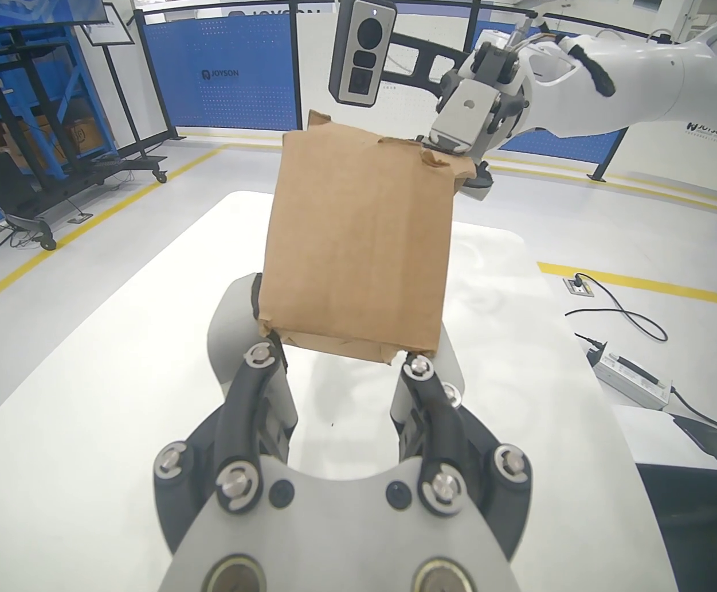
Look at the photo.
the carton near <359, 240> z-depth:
9.5 centimetres
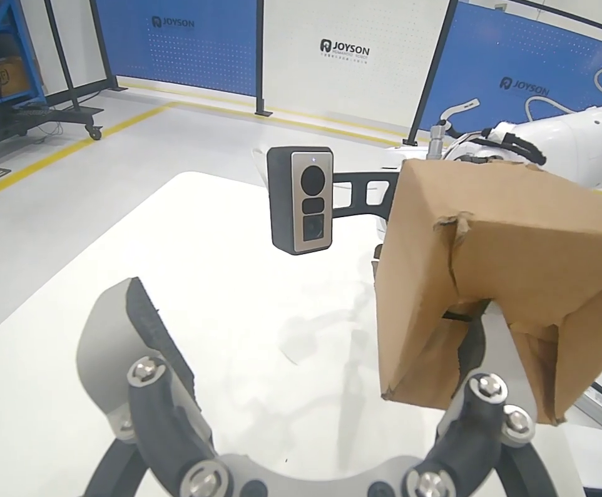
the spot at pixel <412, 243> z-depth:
11.8 centimetres
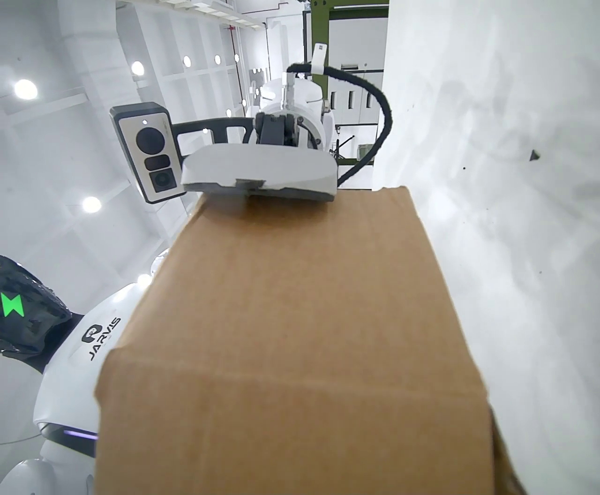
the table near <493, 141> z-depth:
16.8 centimetres
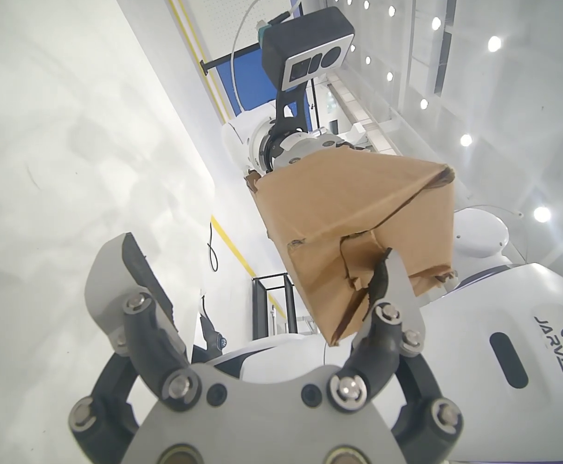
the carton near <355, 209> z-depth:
10.1 centimetres
